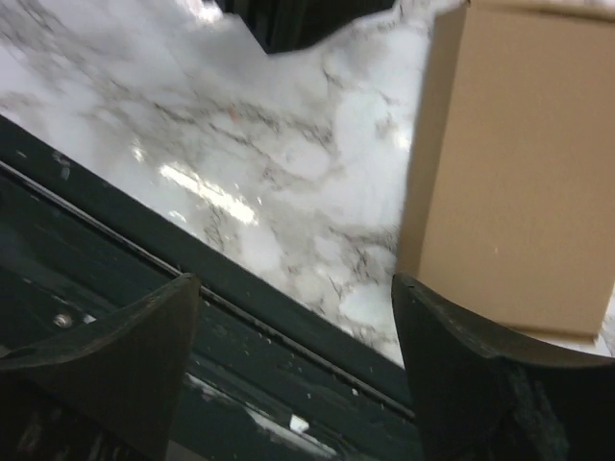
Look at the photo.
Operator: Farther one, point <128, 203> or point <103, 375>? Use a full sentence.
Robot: Of point <128, 203> and point <103, 375>, the one with the larger depth is point <128, 203>.
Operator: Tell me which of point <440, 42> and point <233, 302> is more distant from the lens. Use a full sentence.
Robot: Of point <440, 42> and point <233, 302>, the one with the larger depth is point <233, 302>.
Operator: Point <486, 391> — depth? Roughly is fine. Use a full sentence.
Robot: The z-distance from the camera to point <486, 391> is 7 centimetres.
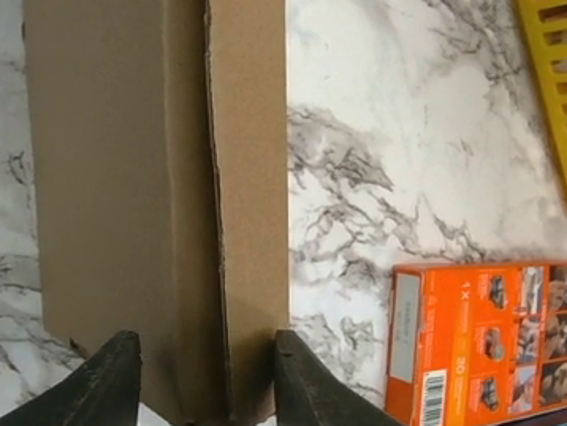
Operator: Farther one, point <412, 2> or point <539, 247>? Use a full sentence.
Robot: Of point <412, 2> and point <539, 247>, the one with the larger depth is point <539, 247>.
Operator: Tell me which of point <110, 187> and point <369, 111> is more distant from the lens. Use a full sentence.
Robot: Of point <110, 187> and point <369, 111>, the one with the larger depth is point <369, 111>.
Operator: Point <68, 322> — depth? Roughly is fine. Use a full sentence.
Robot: The z-distance from the camera to point <68, 322> is 21 centimetres.
